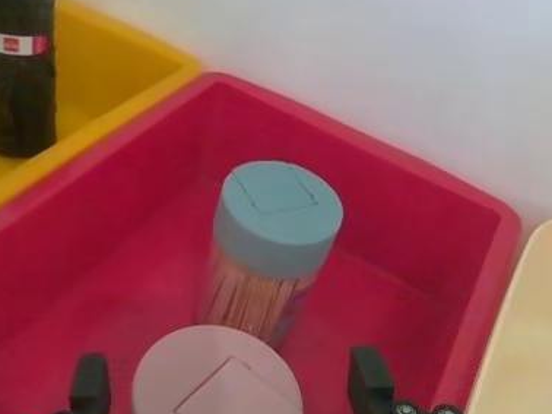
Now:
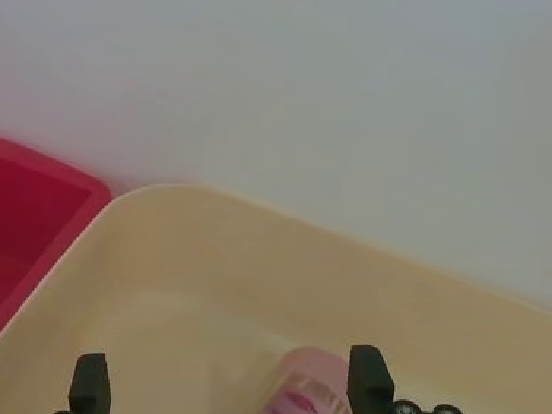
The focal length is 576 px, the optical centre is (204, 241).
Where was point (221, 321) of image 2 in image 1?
out of view
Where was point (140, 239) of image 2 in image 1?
[536, 267]
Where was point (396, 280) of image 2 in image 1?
out of view
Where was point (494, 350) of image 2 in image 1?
out of view
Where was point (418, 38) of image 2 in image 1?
out of view
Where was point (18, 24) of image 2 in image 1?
[445, 36]
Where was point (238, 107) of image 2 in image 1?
out of view
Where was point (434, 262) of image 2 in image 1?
out of view
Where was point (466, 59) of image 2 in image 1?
out of view
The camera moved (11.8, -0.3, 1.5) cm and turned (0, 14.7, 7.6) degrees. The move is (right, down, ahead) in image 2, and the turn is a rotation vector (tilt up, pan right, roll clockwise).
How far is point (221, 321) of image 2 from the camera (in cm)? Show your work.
In image 1: out of view, so can't triangulate
Depth: about 32.1 cm
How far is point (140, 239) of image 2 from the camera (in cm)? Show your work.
In image 1: (536, 267)
Lens distortion: small
Without the rotation = (536, 267) rotated by (0, -14.7, -7.6) degrees = (362, 234)
Parallax in x = 362 - 140 = 222 px
Pixels from centre = 362 - 204 = 158 px
Depth = (focal length * move right - pixels from centre * move ahead) / parallax = (576 * 11.8 - 158 * 1.5) / 222 = (6796.8 - 237) / 222 = 6559.8 / 222 = 29.5 cm
